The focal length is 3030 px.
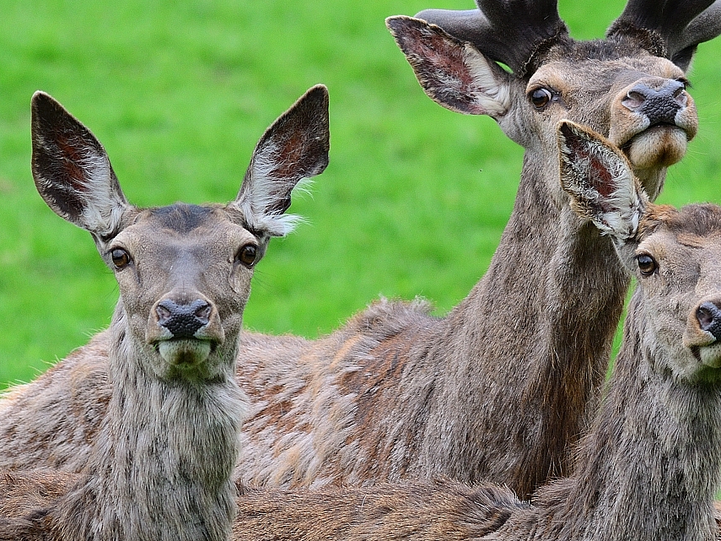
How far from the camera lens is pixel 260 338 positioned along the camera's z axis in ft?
56.9

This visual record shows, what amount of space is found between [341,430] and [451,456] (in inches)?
47.1

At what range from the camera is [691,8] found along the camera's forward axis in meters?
14.8

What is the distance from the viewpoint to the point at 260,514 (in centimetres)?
1297

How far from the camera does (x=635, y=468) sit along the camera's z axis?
11368 millimetres

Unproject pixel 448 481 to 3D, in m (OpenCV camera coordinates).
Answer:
(0.38, 0.90, 12.98)

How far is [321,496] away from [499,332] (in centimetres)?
123

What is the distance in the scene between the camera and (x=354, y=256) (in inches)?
934

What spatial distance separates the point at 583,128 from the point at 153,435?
82.9 inches

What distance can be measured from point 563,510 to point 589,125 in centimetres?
205

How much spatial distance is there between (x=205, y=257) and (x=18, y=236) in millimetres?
13260

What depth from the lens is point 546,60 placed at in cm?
1429

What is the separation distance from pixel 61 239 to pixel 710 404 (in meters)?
13.6

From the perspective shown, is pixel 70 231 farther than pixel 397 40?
Yes

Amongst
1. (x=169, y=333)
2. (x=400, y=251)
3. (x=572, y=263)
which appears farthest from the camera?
(x=400, y=251)

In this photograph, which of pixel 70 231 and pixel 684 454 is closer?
pixel 684 454

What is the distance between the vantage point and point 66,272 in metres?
23.6

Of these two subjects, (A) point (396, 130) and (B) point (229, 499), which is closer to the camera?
(B) point (229, 499)

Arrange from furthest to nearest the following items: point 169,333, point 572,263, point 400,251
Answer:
point 400,251 → point 572,263 → point 169,333

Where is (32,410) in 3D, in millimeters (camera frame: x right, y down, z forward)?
(-1787, 762, 16542)

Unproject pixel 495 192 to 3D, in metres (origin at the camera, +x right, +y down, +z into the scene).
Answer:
(1.14, -0.66, 25.69)

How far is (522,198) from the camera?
13991 mm

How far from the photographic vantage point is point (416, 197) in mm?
25445
